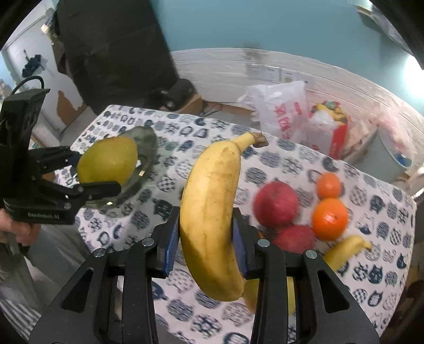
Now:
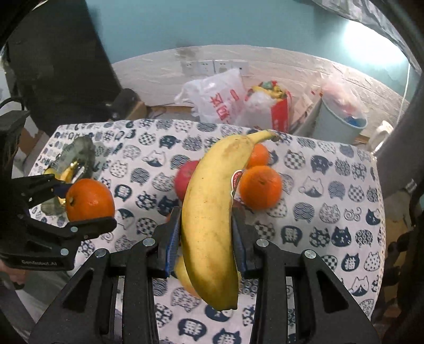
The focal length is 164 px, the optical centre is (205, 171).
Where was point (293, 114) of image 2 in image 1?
[348, 139]
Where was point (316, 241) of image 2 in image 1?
[357, 274]
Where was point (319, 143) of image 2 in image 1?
[378, 183]
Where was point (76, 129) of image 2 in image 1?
[131, 112]
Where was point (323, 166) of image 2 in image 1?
[378, 206]
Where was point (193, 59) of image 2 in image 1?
[259, 62]
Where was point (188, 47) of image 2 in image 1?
[256, 49]
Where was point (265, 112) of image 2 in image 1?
[328, 134]
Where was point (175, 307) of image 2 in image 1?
[225, 321]
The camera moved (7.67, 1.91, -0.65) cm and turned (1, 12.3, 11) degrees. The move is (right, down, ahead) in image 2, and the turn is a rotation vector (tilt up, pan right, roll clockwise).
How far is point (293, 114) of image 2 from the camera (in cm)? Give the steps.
Same point in image 1: (348, 139)
Lens distortion: too large to triangulate
Depth ≈ 64.4 cm
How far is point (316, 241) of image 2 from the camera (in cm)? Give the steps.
Same point in image 1: (357, 274)
Lens distortion: too large to triangulate
Depth ≈ 19.5 cm
